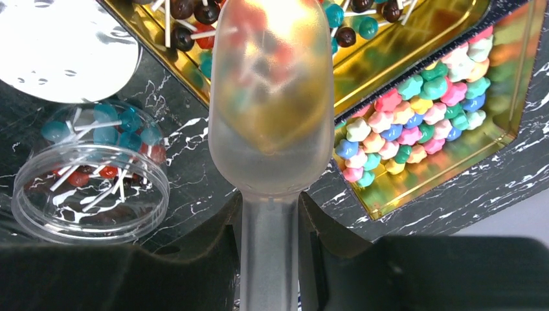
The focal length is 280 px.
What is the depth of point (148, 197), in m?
0.263
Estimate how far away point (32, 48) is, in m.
0.151
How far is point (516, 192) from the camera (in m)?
0.531
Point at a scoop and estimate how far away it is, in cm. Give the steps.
Pixel: (271, 102)
Edges: (211, 155), (331, 155)
Size in pixels = 331 − 211 = 120 px
True size ≈ 5.2 cm
Distance = focal length × true size / size in pixels = 280 × 5.2 / 120 = 12.1 cm
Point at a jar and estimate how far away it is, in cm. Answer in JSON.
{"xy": [92, 186], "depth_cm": 23.5}
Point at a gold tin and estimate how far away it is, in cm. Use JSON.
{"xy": [395, 189], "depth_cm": 32.6}
